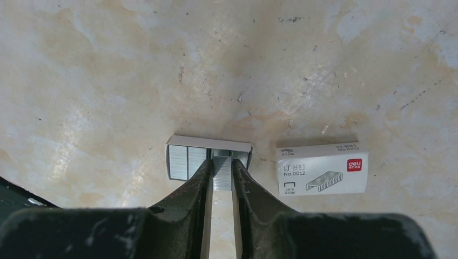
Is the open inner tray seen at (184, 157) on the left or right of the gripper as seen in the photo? left
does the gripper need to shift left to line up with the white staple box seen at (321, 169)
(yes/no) No.
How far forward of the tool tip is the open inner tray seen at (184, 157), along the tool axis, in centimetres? 0.5
